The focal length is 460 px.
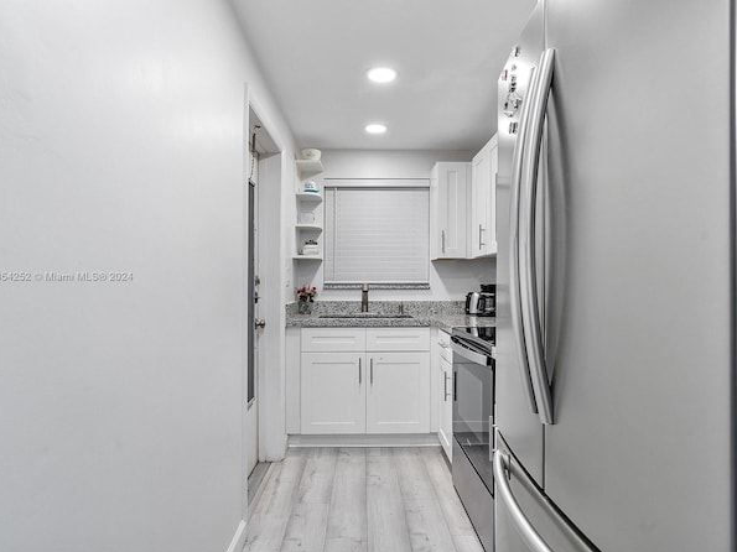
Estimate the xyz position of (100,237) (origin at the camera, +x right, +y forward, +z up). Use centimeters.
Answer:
(-57, 98, 8)

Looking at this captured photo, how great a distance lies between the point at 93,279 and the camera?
3.16 ft

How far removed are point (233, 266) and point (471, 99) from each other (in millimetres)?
1930

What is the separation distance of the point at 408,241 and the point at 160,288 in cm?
311

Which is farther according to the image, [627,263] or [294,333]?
[294,333]

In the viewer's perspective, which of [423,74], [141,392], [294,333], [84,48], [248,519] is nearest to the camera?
[84,48]

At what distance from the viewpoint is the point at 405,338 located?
3.39 metres

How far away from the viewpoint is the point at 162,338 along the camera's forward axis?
1.29 metres

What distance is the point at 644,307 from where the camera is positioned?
572 millimetres

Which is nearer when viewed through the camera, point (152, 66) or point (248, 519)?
point (152, 66)

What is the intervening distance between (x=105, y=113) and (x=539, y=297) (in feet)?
3.17

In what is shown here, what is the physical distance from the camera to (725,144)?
1.50 ft

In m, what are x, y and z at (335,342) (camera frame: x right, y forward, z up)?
(-0.24, 3.36, -0.48)

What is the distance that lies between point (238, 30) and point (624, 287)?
205 cm

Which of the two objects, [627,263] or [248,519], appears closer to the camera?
[627,263]

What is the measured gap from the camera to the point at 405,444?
11.2ft

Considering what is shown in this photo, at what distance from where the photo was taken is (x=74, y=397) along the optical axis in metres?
0.90

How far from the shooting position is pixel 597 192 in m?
0.68

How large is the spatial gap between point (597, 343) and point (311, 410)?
2.92 m

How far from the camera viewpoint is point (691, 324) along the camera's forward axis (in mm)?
497

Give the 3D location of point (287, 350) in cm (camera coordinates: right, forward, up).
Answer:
(-58, 333, -54)

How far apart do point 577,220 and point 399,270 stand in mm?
3474

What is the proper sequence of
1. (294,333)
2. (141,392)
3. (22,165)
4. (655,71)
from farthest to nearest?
1. (294,333)
2. (141,392)
3. (22,165)
4. (655,71)
